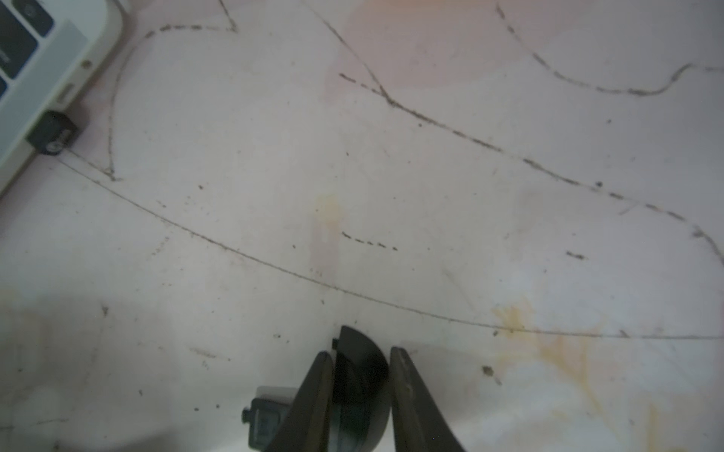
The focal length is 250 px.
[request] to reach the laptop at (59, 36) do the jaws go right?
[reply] No.
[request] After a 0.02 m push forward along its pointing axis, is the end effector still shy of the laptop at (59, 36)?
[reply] Yes.
